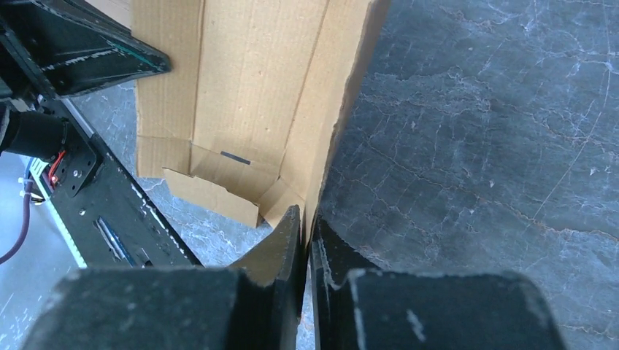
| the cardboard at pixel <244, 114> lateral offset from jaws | left 52 mm |
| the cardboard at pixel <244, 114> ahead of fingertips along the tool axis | 125 mm |
